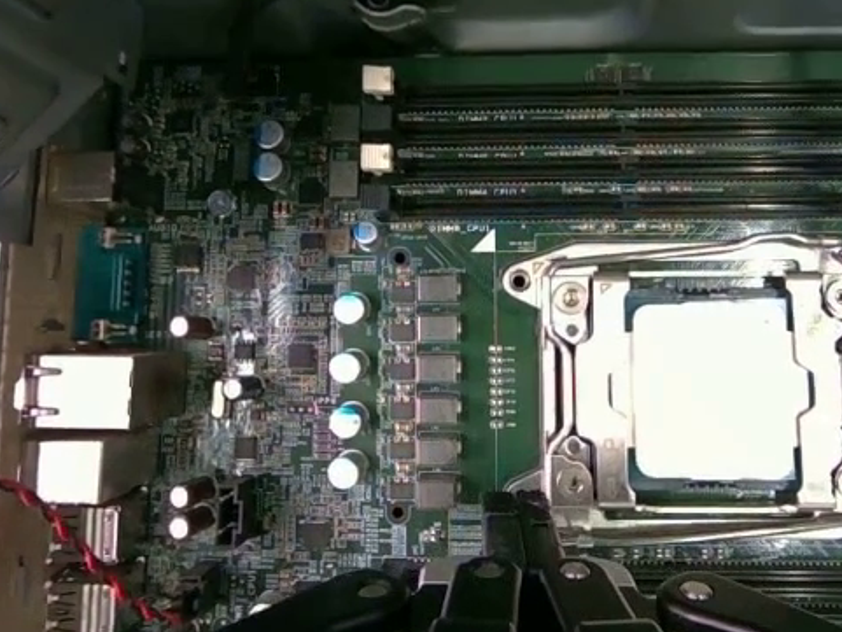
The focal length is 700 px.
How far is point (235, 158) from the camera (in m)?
0.193
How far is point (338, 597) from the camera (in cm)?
9.4
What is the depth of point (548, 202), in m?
0.186
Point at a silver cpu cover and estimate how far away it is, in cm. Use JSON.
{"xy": [709, 382], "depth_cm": 17.2}
